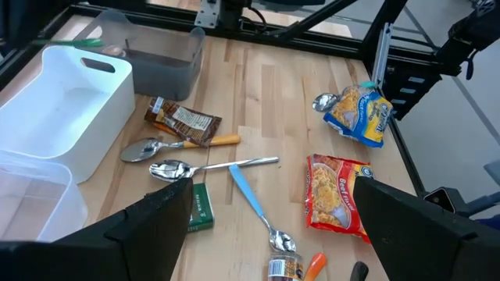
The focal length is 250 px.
For the grey plastic bin located at (166, 66) to end up where the blue-and-yellow noodle soup packet located at (358, 115) is, the camera-frame move is 35 centimetres to the right, 8 centimetres down and 4 centimetres forward.
The white bin located at (65, 116), compared to the blue-and-yellow noodle soup packet, appears on the left side in the image.
Looking at the image, the grey plastic bin located at (166, 66) is positioned relative to the white bin located at (65, 116) in this vertical direction: up.
